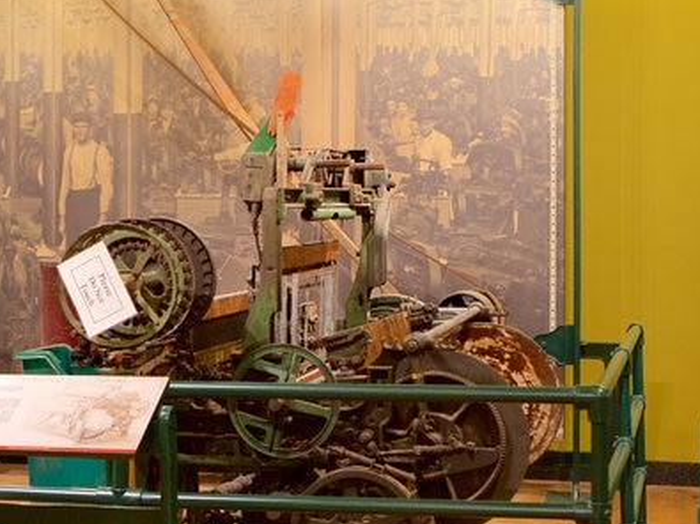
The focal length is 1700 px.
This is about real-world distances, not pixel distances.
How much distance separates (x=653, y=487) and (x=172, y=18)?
303 cm

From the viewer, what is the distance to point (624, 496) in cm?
499

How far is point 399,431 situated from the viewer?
5198 mm

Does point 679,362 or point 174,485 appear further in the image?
point 679,362

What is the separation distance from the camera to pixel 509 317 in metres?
7.59

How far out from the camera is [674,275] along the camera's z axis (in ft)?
25.9

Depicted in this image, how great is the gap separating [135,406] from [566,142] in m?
4.22

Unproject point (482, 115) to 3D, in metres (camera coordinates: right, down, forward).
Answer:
(0.58, -0.64, 7.59)

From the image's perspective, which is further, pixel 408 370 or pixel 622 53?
pixel 622 53

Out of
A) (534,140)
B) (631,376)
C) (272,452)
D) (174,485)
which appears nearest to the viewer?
(174,485)

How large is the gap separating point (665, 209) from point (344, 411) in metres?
3.21

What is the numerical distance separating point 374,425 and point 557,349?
8.35 feet

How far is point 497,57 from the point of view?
7.57 meters

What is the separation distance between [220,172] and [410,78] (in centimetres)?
97

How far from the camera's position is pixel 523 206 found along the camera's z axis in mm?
7550

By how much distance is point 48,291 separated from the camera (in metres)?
7.44

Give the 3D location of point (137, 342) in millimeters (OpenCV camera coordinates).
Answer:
(-622, 236, 4932)

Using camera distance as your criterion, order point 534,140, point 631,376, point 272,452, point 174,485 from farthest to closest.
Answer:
point 534,140 → point 631,376 → point 272,452 → point 174,485

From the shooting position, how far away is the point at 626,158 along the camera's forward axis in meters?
7.89

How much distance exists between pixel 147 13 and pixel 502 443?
343 centimetres

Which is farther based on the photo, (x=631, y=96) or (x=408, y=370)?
(x=631, y=96)

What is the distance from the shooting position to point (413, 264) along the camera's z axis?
7674 mm

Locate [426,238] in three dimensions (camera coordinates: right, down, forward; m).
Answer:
(0.34, -0.11, 7.64)
